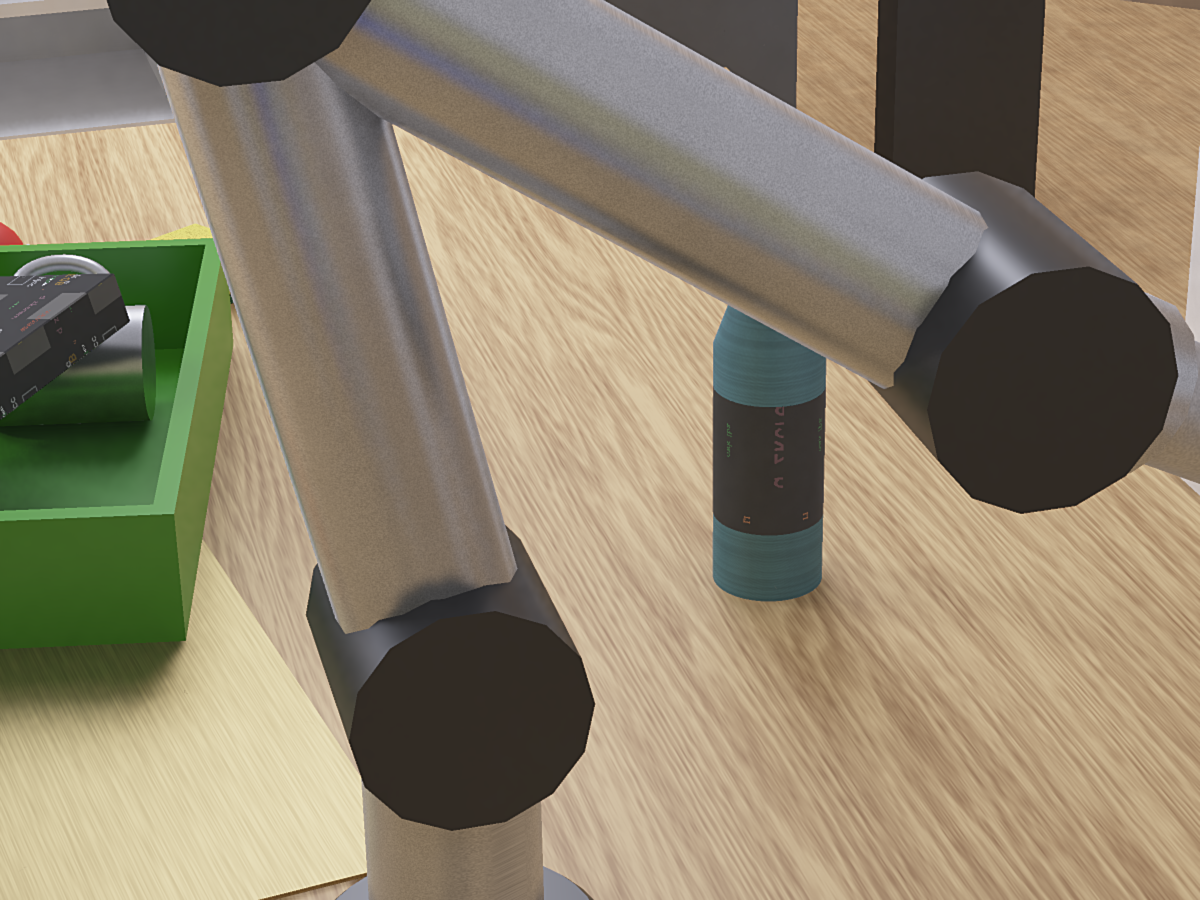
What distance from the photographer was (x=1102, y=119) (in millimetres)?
4135

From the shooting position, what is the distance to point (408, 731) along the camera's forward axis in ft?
3.358

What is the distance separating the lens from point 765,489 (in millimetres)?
1430

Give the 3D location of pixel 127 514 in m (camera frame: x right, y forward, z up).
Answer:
(-0.243, 1.394, -0.033)

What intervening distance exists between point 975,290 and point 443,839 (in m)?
0.309

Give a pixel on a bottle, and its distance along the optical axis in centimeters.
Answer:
(767, 461), 142.3 centimeters

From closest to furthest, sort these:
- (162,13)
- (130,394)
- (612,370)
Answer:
(162,13) < (130,394) < (612,370)

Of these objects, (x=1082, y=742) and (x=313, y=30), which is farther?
(x=1082, y=742)

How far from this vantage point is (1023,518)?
1.543 m

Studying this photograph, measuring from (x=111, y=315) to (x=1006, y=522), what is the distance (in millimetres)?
526

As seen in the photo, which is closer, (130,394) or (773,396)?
(773,396)

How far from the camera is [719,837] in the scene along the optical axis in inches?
49.36

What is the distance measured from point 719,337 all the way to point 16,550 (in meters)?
0.381

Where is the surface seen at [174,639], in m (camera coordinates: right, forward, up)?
(-0.224, 1.425, -0.100)

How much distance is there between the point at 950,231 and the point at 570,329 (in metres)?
0.849

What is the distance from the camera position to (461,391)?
101.4cm

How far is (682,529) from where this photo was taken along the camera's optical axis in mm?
1537

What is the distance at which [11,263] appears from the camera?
68.55 inches
